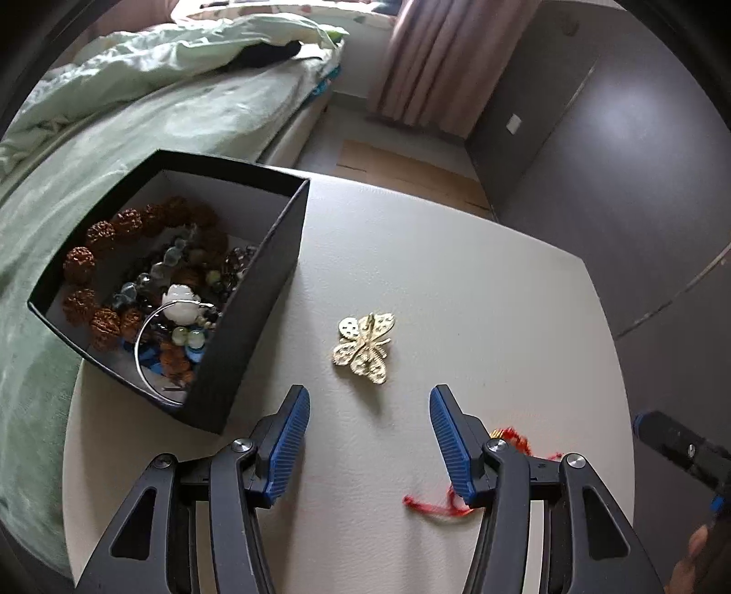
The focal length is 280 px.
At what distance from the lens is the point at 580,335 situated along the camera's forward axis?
206mm

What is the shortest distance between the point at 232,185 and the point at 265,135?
0.359 meters

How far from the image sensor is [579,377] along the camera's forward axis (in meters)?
0.182

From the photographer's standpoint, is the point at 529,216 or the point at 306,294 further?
the point at 529,216

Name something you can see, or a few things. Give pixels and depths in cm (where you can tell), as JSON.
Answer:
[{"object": "gold butterfly brooch", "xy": [364, 346], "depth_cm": 14.9}, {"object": "thin silver bangle", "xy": [146, 361]}, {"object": "white desk", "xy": [457, 283], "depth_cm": 19.3}, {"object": "white carved charm", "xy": [181, 302], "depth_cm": 10.0}, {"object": "black box", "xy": [256, 320]}, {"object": "bed", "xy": [114, 151]}]

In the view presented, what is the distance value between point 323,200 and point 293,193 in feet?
0.270

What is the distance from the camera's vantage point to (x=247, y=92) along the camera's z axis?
1.010 ft

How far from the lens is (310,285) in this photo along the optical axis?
0.162 meters

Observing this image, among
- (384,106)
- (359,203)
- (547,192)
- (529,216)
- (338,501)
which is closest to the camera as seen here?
(338,501)

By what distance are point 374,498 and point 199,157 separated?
0.196m

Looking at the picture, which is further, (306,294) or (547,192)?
(547,192)

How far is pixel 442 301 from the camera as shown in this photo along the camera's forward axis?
181 millimetres

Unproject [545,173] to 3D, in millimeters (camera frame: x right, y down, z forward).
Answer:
(618, -499, 737)

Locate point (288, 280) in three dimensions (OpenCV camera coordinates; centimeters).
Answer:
(-4.6, -2.2, 15.9)

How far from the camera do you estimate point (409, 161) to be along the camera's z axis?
1.106 meters

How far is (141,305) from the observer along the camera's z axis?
0.327ft

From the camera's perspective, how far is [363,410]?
0.444 ft

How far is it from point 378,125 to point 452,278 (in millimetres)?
1435
